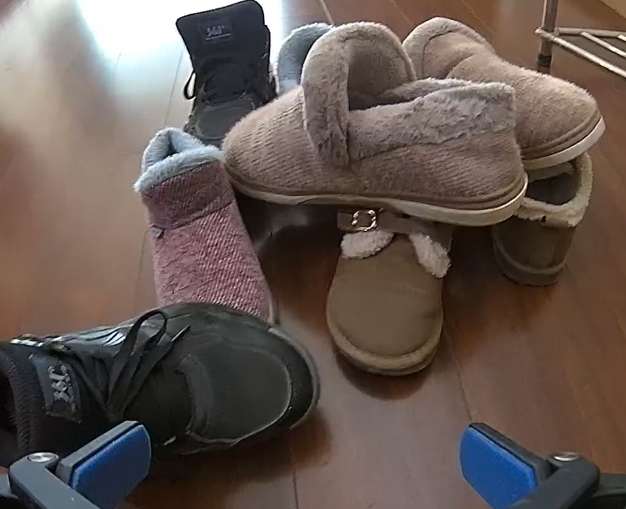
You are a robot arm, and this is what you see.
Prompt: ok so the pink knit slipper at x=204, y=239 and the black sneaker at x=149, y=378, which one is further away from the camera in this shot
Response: Looks like the pink knit slipper.

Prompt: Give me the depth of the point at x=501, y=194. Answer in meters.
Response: Estimated at 0.336 meters.

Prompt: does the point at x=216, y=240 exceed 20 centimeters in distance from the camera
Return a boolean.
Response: true

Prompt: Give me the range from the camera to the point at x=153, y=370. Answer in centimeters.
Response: Looks like 29.8 centimeters.

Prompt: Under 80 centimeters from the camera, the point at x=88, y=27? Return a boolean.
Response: false

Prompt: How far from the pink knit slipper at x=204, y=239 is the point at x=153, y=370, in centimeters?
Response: About 13.6 centimeters apart.

